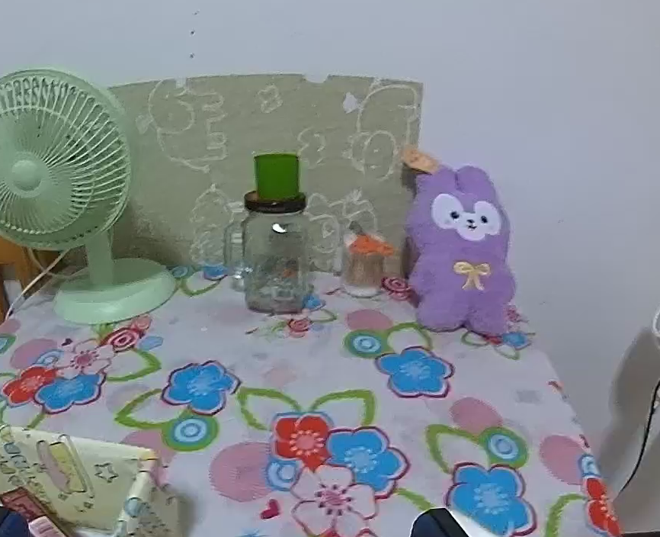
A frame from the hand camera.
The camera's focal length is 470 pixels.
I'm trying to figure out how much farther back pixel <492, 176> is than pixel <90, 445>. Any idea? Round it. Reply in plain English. The depth gap between pixel <90, 445> and the farther pixel <492, 176> is 41 cm.
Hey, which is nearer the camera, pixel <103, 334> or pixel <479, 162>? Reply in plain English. In the comparison between pixel <103, 334> and pixel <479, 162>, the closer to the camera is pixel <103, 334>.
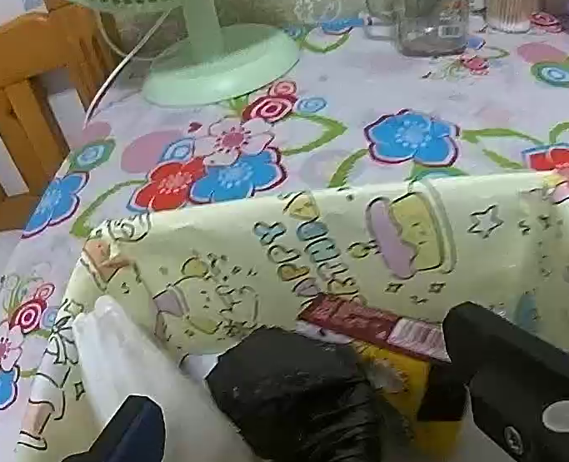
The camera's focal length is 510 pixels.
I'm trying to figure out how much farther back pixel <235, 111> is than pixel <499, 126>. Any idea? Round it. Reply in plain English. The depth gap between pixel <499, 126> and the farther pixel <235, 111> is 8 cm.
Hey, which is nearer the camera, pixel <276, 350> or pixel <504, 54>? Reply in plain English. In the comparison between pixel <276, 350> and pixel <504, 54>, the closer to the camera is pixel <276, 350>.
